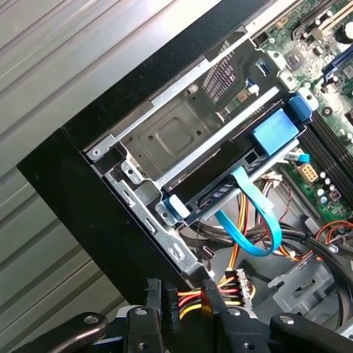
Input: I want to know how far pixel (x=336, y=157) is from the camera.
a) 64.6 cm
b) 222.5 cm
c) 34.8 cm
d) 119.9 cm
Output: c) 34.8 cm
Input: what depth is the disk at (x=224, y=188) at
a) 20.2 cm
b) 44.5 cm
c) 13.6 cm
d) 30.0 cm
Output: a) 20.2 cm
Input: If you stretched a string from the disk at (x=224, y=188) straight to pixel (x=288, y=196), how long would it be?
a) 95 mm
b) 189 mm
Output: b) 189 mm
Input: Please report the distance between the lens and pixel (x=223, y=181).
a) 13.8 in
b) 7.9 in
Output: b) 7.9 in
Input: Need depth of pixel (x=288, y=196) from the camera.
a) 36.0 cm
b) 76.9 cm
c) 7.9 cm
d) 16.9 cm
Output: a) 36.0 cm
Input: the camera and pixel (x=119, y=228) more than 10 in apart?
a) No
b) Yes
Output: a) No
